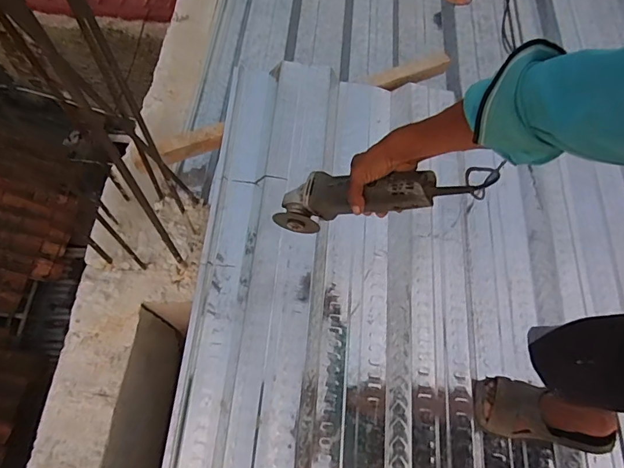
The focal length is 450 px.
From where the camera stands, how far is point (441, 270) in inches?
38.89

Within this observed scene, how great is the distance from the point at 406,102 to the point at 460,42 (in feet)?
1.345

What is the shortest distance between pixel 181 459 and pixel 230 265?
393 mm

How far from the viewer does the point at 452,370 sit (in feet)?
2.931

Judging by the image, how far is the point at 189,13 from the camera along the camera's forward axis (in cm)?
153.7

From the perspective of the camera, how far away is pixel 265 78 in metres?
1.192

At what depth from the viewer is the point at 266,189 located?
3.365 ft

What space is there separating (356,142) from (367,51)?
39.8 cm

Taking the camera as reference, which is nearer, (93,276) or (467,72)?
(93,276)

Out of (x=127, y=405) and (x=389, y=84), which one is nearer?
(x=127, y=405)

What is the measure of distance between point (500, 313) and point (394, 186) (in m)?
0.547

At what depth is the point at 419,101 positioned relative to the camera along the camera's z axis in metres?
1.163

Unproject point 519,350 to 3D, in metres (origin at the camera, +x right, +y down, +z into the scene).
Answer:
(0.446, 0.251, 0.957)

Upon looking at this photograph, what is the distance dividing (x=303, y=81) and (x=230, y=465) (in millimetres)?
873

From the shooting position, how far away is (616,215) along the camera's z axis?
3.458 feet

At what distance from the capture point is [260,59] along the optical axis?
1337 millimetres

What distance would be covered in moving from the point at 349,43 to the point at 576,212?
0.820 metres

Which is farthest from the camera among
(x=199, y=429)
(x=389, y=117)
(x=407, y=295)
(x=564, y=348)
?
(x=389, y=117)

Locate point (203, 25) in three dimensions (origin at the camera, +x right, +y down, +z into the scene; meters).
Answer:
(-0.366, -0.705, 1.507)

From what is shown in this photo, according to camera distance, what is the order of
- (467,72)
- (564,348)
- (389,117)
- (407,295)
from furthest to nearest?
(467,72) → (389,117) → (407,295) → (564,348)

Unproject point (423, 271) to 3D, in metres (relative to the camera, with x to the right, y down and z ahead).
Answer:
(0.241, 0.082, 0.966)

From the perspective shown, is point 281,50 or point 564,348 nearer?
point 564,348

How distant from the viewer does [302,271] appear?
949 mm
